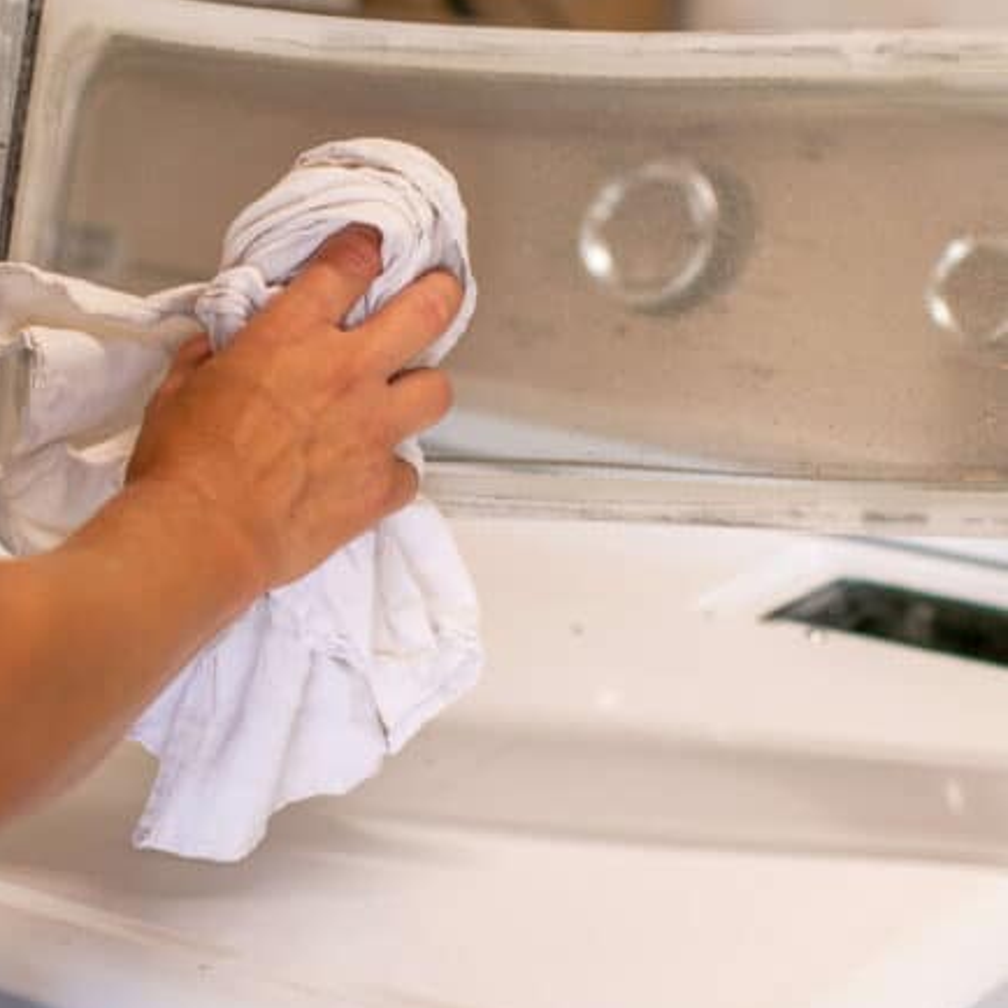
Query: Would the white cloth seen at [310, 628] make it through a 0.1 m-wide passage? Write 1 for yes and 0 for no.
Result: 0
Query: Work out how far the white cloth seen at [310, 628] is from the camera's viewpoint. Tell me briefly.
Result: Depth: 1.70 m.
